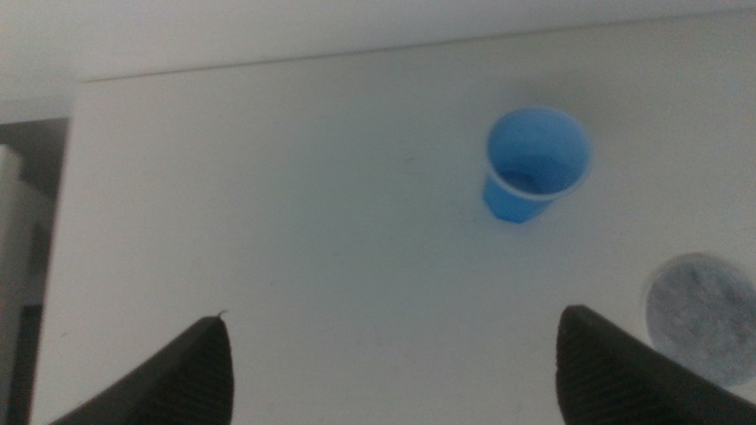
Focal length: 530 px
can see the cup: yes
